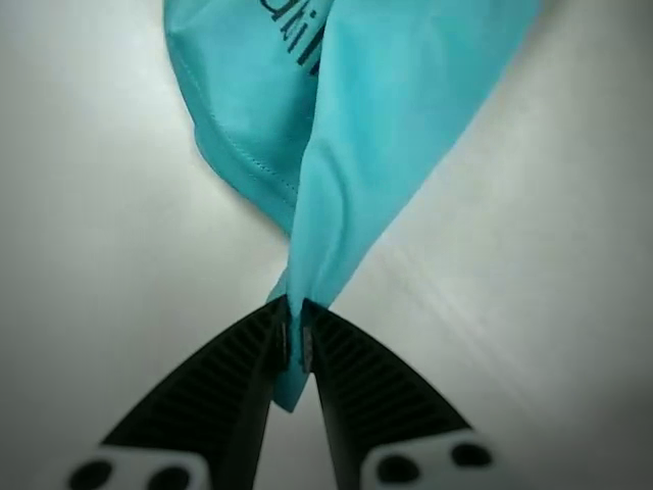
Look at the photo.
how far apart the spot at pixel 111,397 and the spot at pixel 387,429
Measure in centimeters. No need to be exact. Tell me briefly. Approximately 29 centimetres.
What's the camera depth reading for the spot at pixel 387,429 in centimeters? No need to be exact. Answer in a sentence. The spot at pixel 387,429 sits about 9 centimetres away.
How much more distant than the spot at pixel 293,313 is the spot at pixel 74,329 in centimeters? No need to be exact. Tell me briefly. About 18 centimetres.
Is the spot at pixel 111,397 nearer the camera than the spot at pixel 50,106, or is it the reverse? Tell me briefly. Looks like the spot at pixel 50,106.
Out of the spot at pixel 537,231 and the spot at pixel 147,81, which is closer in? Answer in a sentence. Pretty sure it's the spot at pixel 537,231.
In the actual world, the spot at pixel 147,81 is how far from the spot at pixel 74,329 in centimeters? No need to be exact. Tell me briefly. Best guess: 18 centimetres.
